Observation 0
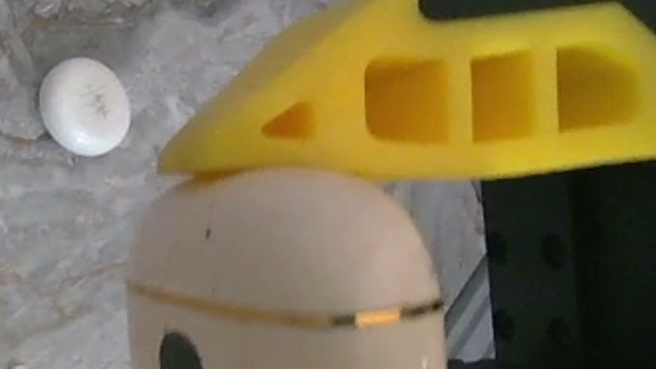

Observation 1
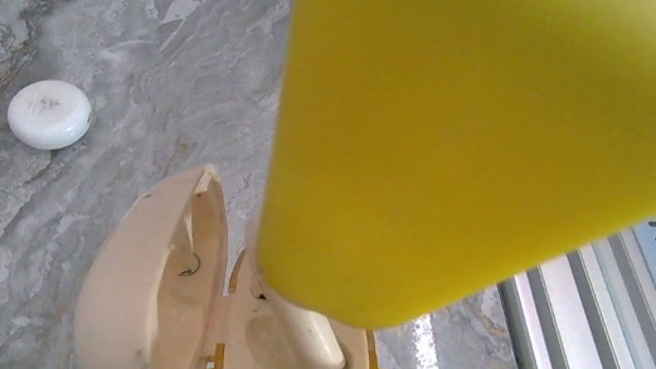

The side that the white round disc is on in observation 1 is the left.
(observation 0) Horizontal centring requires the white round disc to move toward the right.
